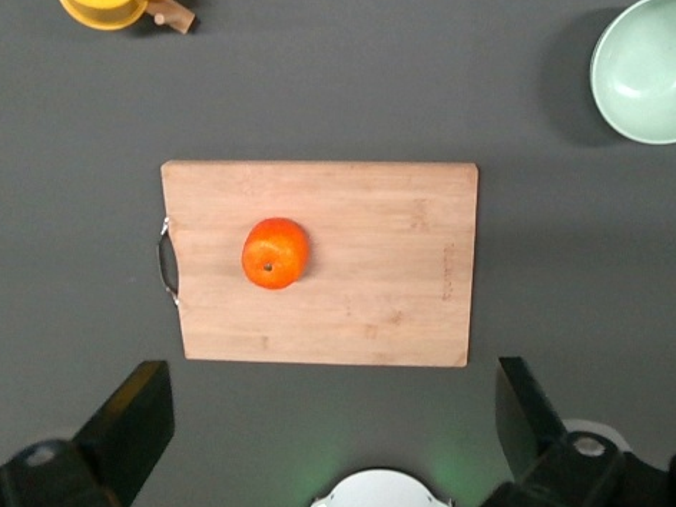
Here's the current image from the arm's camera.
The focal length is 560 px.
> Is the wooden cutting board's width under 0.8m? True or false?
True.
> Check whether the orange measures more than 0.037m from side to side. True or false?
True.
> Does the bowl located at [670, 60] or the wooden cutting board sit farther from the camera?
The wooden cutting board.
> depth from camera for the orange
0.547m.
